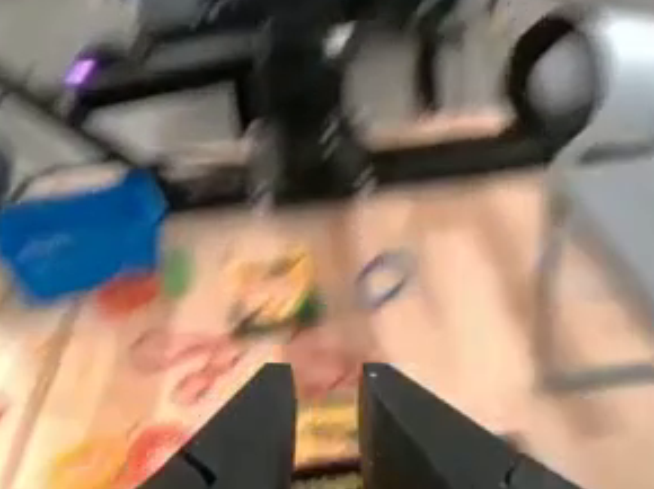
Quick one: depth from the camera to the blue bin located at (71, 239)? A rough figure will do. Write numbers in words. Sixty-four centimetres.
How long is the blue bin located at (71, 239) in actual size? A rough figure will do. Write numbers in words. Sixteen centimetres.
